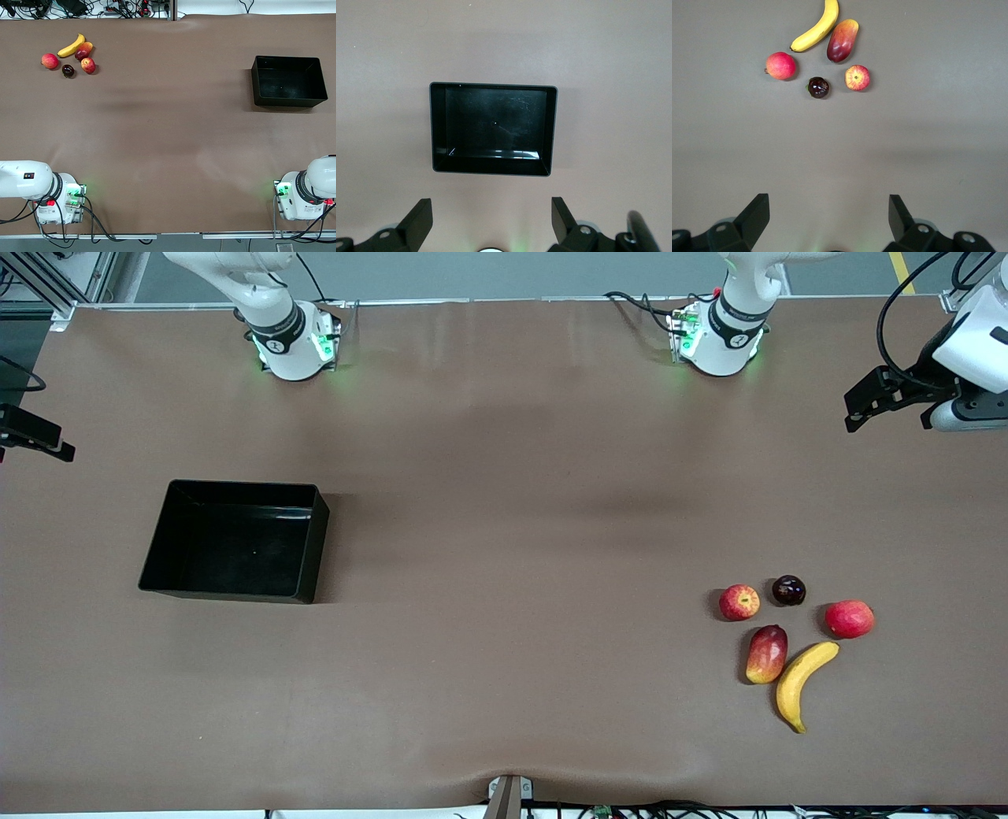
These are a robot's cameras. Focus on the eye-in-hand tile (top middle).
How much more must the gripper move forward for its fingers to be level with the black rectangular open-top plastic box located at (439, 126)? That'd be 402 millimeters.
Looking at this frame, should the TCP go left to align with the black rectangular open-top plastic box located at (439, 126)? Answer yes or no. yes
